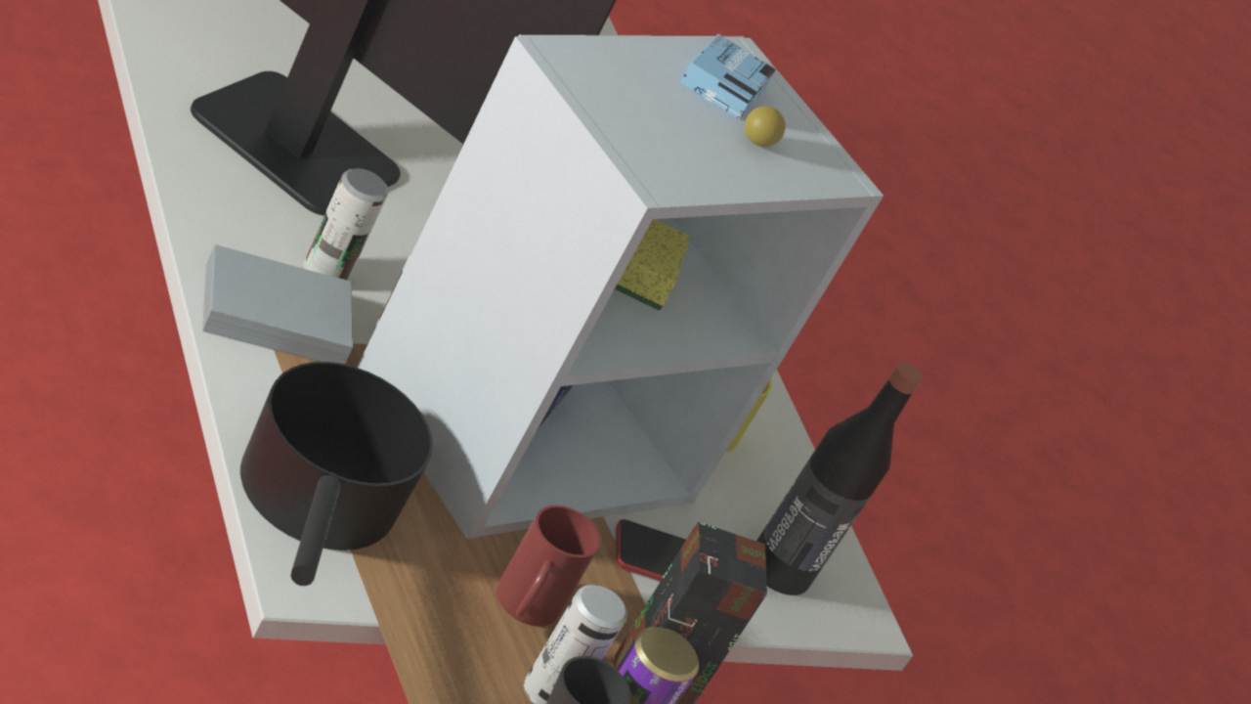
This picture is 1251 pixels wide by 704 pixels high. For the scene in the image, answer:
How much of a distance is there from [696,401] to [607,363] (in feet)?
0.856

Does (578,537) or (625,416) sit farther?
(625,416)

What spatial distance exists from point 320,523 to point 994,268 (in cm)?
263.6

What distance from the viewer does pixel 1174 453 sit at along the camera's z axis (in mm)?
4413

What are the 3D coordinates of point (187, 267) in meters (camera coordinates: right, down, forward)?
(-0.469, -0.091, 2.590)

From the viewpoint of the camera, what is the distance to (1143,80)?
18.273ft

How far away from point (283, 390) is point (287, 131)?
498mm

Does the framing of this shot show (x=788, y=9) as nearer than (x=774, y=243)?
No

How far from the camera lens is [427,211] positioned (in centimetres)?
285.3

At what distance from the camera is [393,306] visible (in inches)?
99.31

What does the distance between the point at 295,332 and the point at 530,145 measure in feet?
1.230

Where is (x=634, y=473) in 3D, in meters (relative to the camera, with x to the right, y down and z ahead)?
(0.010, 0.132, 2.625)

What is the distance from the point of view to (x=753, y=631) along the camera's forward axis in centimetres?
253.6

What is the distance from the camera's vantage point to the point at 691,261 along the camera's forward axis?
101.38 inches

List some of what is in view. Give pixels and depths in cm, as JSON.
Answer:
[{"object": "monitor", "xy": [400, 51], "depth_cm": 271.0}]

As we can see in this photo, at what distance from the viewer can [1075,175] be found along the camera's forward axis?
5072 mm

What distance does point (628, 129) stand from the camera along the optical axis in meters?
2.291

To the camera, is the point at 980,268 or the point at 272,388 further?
the point at 980,268
